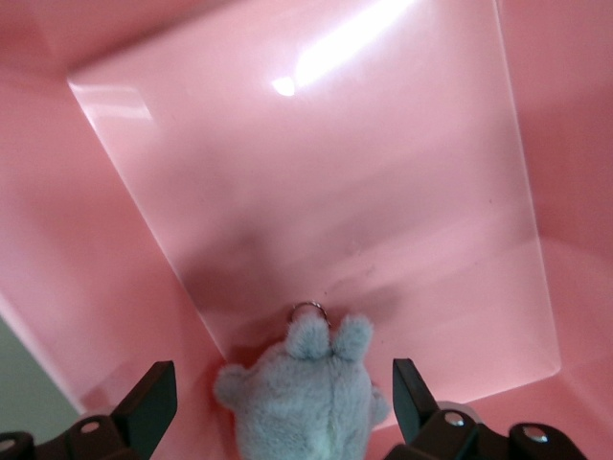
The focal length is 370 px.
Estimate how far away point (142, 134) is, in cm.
20.3
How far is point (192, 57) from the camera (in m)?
0.190
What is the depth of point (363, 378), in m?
0.217
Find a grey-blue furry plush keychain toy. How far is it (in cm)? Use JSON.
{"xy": [307, 402], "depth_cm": 19.9}
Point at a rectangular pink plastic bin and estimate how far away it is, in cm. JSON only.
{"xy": [217, 163], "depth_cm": 21.0}
